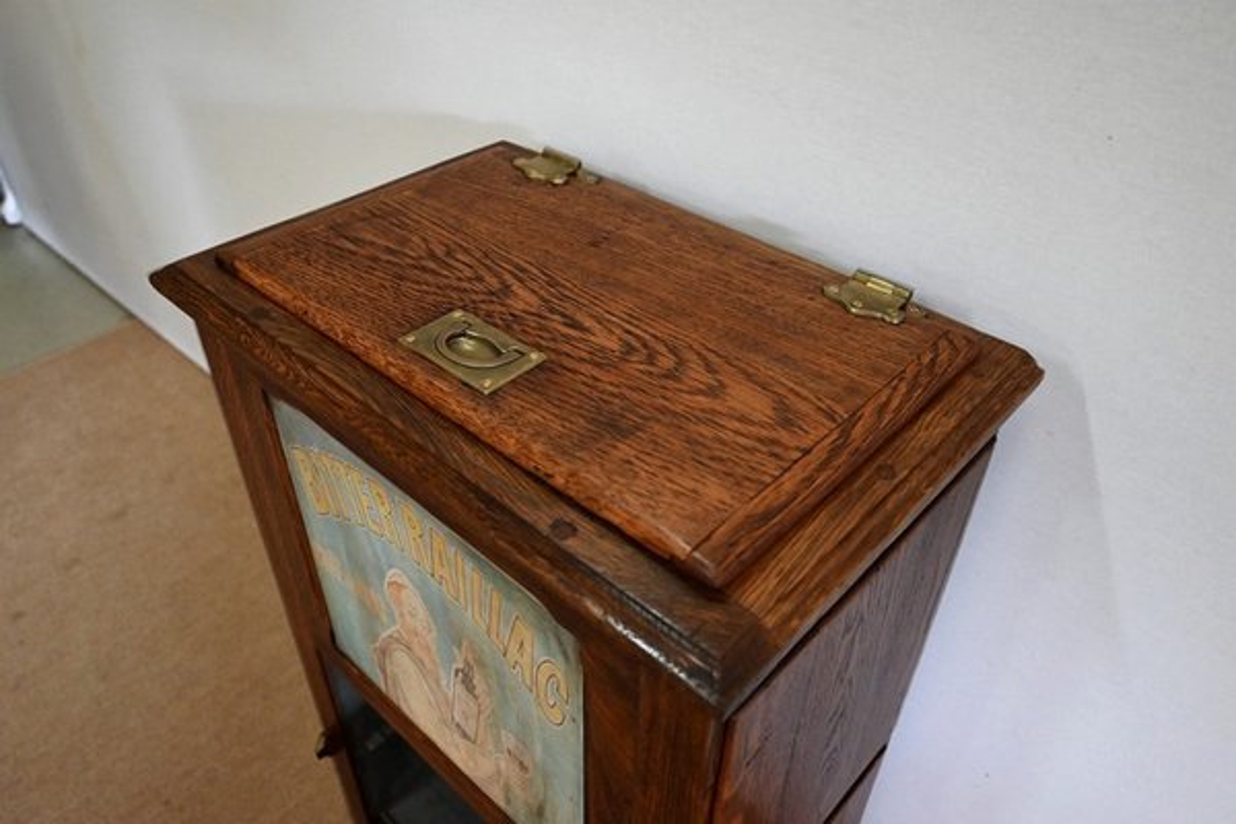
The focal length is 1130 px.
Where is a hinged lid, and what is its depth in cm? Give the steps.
Position in the image: (623, 342)
Opposite edges: (233, 244), (888, 435)
Apparent span = √((888 − 233)² + (435 − 244)²) = 682 px
Actual span ≈ 33.9 cm
Distance from the camera = focal length × actual span ÷ apparent span = 1130 × 33.9 ÷ 682 = 56.2 cm
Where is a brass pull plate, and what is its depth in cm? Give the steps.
Position in the image: (472, 351)
Opposite edges: (408, 332), (540, 363)
Apparent span = √((540 − 408)² + (363 − 332)²) = 136 px
Actual span ≈ 6.5 cm
Distance from the camera = focal length × actual span ÷ apparent span = 1130 × 6.5 ÷ 136 = 54.0 cm
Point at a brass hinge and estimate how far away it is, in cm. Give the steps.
Position in the image: (874, 297)
Opposite edges: (825, 287), (921, 310)
Apparent span = √((921 − 825)² + (310 − 287)²) = 99 px
Actual span ≈ 5.2 cm
Distance from the camera = focal length × actual span ÷ apparent span = 1130 × 5.2 ÷ 99 = 59.4 cm
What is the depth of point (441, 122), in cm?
86.0
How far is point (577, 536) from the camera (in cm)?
47.1
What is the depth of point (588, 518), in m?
0.479
